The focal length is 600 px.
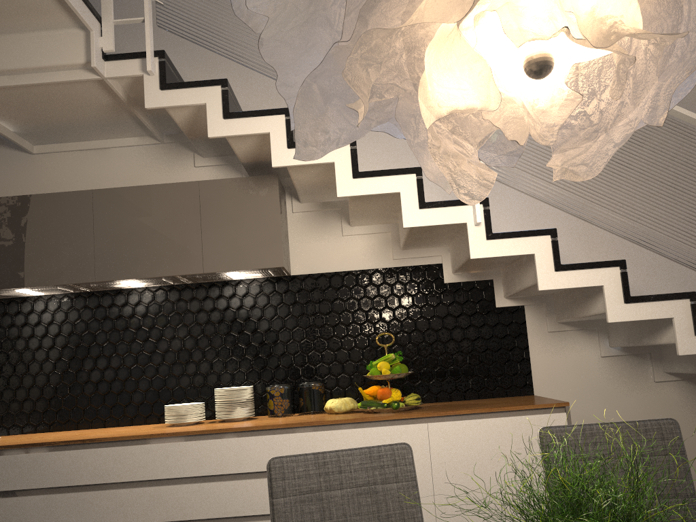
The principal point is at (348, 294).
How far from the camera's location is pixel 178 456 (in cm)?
296

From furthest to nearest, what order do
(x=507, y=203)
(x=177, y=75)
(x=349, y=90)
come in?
1. (x=507, y=203)
2. (x=177, y=75)
3. (x=349, y=90)

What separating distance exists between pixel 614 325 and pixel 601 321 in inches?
4.4

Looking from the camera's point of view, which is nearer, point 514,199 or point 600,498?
point 600,498

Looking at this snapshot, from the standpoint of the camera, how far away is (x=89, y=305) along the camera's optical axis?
3.66 meters

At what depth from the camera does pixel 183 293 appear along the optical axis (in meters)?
3.65

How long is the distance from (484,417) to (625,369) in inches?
45.2

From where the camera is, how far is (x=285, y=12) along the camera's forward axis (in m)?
1.05

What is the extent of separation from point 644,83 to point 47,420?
142 inches

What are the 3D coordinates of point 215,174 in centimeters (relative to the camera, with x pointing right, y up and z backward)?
(-83, 75, -375)

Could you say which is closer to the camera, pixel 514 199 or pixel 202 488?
pixel 202 488

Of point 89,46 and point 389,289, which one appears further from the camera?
point 389,289

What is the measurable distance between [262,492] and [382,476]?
54.4 inches

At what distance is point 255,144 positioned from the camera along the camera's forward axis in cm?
312

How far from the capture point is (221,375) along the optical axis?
3.60 meters

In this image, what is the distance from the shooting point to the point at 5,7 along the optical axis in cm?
265

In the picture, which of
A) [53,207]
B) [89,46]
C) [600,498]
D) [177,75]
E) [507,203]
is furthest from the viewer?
[507,203]

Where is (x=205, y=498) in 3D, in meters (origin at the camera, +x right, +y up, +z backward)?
(-0.70, -1.00, -2.94)

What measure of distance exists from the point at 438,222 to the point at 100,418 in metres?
2.32

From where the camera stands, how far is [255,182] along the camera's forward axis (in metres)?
3.37

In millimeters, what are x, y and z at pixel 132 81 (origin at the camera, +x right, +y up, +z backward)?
(-1093, 1078, -3058)

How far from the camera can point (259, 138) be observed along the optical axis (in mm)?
3042

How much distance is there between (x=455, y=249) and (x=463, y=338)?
547 millimetres
